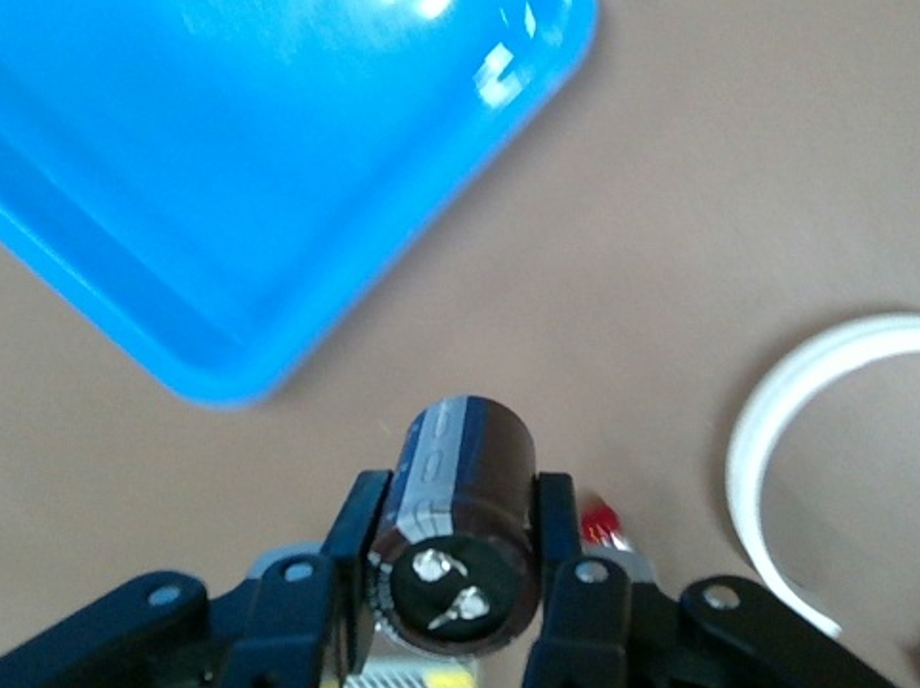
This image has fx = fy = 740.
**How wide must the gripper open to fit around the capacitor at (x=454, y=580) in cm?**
Roughly 2.5 cm

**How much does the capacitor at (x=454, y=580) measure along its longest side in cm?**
Roughly 5.0 cm

